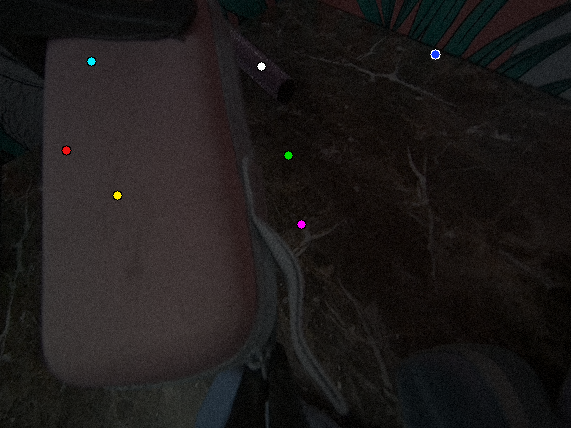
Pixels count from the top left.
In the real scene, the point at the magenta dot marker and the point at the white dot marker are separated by 25.5 cm, point to point.
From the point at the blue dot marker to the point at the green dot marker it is 27.7 cm.
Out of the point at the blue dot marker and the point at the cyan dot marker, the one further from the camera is the point at the blue dot marker.
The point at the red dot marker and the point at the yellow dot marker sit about 2.9 cm from each other.
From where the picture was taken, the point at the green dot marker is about 33.4 cm away.
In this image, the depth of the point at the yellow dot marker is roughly 7.8 cm.
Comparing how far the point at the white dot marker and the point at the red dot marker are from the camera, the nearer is the point at the red dot marker.
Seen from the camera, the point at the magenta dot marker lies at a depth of 28.2 cm.
